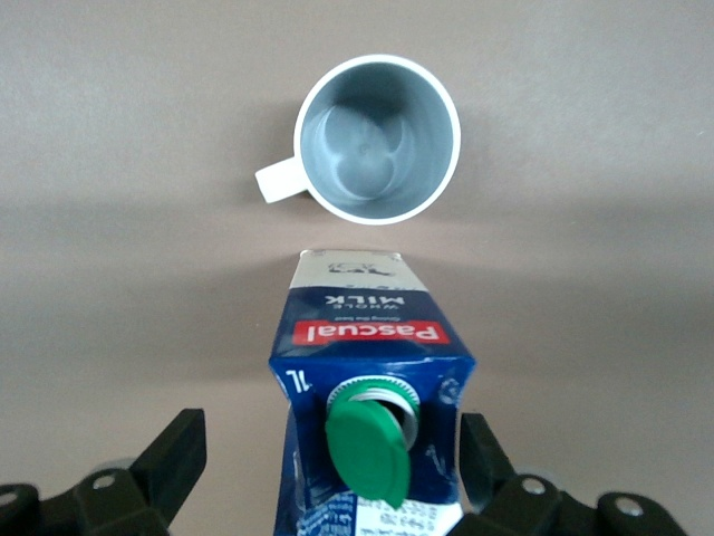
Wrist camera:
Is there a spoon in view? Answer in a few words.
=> No, there isn't.
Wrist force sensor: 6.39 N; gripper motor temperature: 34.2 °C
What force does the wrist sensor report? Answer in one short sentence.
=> The wrist sensor reports a force of 6.39 N.
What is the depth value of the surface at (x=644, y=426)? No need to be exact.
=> Along the camera's viewing axis, the surface at (x=644, y=426) is 38 cm out.
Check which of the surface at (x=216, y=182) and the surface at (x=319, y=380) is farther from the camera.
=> Of the two, the surface at (x=216, y=182) and the surface at (x=319, y=380), the farther is the surface at (x=216, y=182).
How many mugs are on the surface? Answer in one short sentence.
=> There is one mug.
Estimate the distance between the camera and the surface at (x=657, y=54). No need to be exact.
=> The camera sees the surface at (x=657, y=54) at a depth of 30 cm.
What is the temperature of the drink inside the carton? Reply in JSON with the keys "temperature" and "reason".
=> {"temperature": null, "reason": "The temperature can't be told from a photo."}
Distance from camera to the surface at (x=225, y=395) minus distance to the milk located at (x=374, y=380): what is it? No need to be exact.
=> The depth of the surface at (x=225, y=395) minus the depth of the milk located at (x=374, y=380) comes out to 21 cm.
